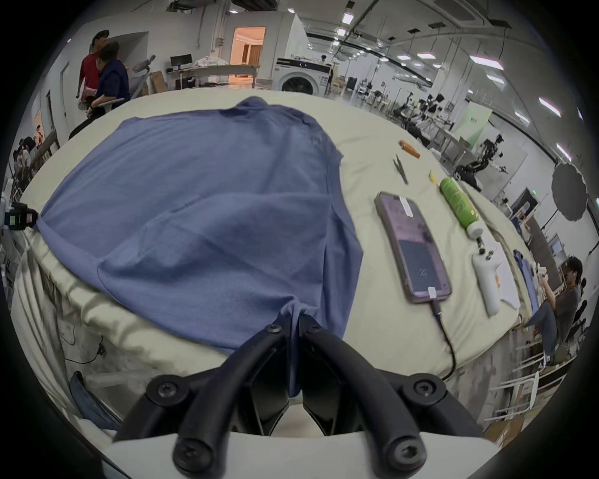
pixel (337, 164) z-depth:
26.7 cm
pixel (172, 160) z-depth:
22.6 cm
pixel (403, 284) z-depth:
16.7 cm
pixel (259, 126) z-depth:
32.3 cm
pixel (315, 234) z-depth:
17.1 cm
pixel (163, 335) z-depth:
9.5 cm
